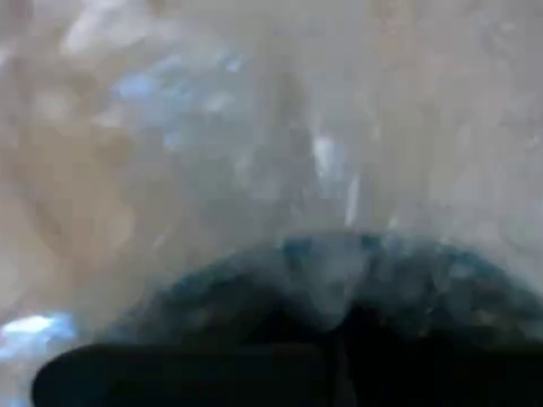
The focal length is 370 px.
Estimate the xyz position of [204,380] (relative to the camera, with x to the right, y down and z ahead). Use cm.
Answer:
(-0.6, 1.7, 3.5)

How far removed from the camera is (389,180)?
132mm

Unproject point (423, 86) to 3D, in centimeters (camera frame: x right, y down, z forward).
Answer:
(5.6, -4.3, 12.9)

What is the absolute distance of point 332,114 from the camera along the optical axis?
0.133 metres

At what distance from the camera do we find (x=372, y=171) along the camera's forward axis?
13.3 centimetres

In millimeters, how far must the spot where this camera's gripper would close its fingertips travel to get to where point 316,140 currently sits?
50

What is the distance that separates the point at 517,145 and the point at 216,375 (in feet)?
0.466

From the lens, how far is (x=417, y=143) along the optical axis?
0.132 m

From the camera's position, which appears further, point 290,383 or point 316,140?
point 316,140

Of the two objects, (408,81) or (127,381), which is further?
(408,81)

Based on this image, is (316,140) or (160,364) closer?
(160,364)

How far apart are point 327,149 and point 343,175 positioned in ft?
0.037

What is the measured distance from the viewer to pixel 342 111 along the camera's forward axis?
13.2 cm

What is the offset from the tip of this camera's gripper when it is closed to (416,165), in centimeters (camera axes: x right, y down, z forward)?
(3.3, -3.3, 2.5)

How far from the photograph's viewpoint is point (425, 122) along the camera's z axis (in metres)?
0.131

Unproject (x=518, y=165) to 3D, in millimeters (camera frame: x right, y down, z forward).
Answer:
(95, -15, 131)

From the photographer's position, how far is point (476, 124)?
13.0 cm

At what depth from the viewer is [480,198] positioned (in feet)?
0.437

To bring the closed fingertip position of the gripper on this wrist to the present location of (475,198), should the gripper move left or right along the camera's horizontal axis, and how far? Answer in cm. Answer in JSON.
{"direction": "right", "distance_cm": 5.7}

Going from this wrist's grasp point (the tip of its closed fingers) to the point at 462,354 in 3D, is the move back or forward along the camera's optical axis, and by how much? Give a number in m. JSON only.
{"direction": "back", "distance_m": 0.068}

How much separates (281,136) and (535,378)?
0.113 meters

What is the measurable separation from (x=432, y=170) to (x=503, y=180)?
29 millimetres

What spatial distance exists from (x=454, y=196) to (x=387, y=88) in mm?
47

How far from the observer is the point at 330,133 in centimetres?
13.3
